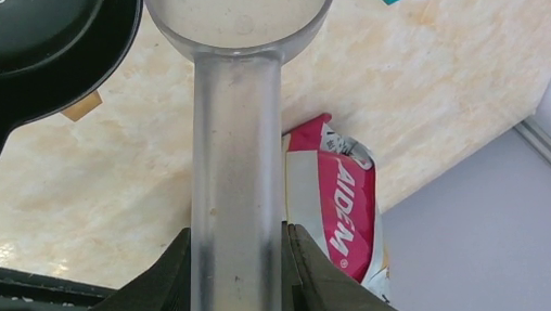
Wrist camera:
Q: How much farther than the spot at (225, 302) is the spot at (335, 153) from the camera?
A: 14.3in.
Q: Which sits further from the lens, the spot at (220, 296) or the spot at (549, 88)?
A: The spot at (549, 88).
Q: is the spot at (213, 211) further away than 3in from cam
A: Yes.
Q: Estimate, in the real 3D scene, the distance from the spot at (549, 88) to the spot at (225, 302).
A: 35.1in.
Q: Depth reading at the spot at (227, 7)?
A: 4.9in.
